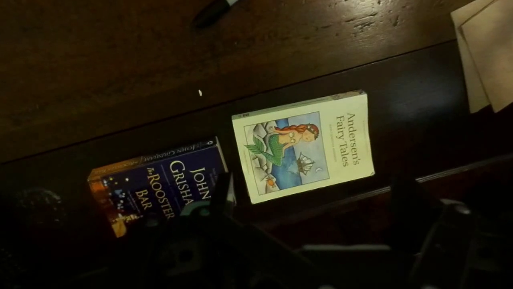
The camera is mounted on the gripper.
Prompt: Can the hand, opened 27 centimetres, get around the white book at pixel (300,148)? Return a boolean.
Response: True

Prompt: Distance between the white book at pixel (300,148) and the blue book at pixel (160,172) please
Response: 20.3 centimetres

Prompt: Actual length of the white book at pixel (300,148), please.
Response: 20.2 centimetres

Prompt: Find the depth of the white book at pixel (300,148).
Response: 43.4 centimetres

